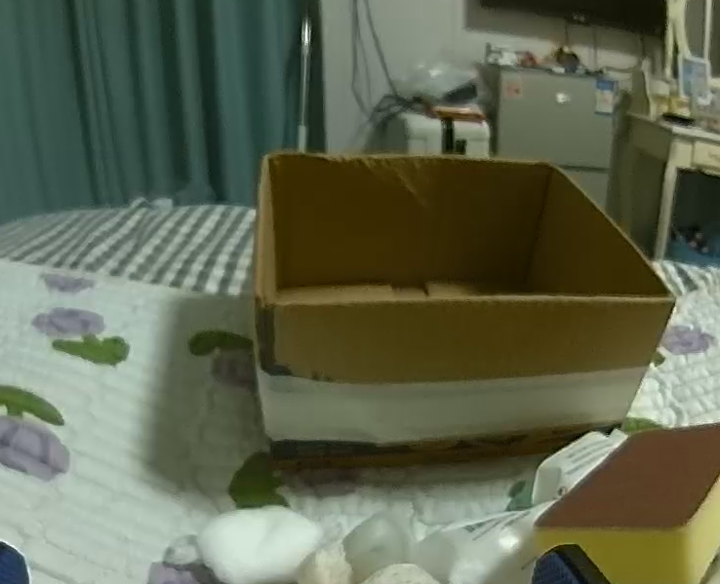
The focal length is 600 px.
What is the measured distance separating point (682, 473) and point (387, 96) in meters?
2.026

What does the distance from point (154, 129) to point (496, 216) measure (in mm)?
1993

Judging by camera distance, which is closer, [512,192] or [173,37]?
[512,192]

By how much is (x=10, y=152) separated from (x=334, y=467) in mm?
1675

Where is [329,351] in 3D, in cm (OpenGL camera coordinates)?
(-1.4, -2.7, -27.4)

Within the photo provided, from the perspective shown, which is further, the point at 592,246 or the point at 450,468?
the point at 592,246

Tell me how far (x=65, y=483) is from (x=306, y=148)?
6.660 feet

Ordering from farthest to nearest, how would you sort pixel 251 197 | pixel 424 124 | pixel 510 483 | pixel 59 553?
1. pixel 251 197
2. pixel 424 124
3. pixel 510 483
4. pixel 59 553

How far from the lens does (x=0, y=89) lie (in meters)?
1.469

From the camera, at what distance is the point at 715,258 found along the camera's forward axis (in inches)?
73.73

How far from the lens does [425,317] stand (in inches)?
10.71

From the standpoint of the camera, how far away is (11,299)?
0.368 m

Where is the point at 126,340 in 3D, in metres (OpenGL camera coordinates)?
(-0.152, -0.030, -0.371)

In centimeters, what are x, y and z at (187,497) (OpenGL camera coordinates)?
(-8.8, -10.6, -28.8)

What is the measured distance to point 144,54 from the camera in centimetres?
203.0

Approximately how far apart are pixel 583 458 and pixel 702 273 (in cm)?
35.6

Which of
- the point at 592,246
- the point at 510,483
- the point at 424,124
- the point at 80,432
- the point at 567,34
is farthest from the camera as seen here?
the point at 567,34

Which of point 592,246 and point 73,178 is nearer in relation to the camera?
point 592,246

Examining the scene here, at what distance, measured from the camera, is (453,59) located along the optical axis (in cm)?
203.4

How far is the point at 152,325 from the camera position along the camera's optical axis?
399mm

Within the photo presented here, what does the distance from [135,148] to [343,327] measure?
2.158 meters

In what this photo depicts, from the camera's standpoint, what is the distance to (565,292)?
41.9cm

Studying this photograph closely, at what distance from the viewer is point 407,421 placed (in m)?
0.305
